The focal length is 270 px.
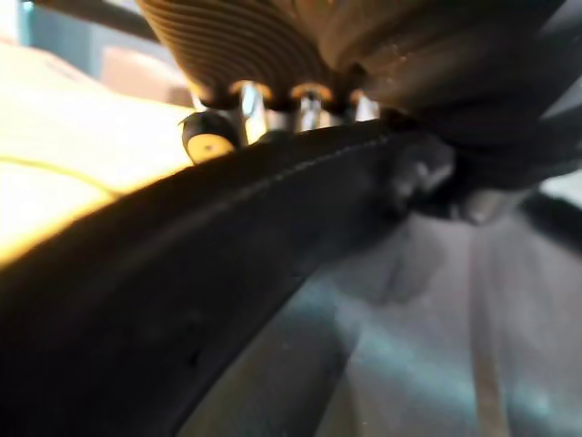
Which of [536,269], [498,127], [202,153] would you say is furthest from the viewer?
[536,269]

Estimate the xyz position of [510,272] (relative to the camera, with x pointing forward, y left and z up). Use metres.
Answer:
(0.139, -0.107, -0.023)

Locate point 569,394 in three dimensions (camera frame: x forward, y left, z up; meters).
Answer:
(0.099, -0.100, -0.062)

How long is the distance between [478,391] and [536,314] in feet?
0.19

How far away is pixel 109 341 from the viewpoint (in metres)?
0.04

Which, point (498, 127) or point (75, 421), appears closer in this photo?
point (75, 421)

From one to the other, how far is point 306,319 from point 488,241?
12.8 cm

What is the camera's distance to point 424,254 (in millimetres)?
110

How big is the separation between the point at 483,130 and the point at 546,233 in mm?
168

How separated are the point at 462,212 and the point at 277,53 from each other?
0.252 feet

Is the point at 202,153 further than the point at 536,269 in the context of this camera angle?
No

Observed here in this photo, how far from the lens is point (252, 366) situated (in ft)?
0.18

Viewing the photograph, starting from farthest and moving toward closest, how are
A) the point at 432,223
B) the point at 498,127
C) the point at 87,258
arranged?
1. the point at 432,223
2. the point at 498,127
3. the point at 87,258

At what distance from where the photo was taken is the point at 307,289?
0.237 feet

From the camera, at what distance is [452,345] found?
0.294 feet

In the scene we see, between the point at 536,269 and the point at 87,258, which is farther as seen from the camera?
the point at 536,269

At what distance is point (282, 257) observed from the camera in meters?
0.06

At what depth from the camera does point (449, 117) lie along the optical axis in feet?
0.21

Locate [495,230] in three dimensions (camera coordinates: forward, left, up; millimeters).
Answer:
(158, -113, -2)

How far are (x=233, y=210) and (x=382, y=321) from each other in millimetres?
59

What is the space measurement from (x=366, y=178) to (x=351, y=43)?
1.27 inches

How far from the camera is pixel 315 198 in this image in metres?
0.07

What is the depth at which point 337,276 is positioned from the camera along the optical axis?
0.08 metres
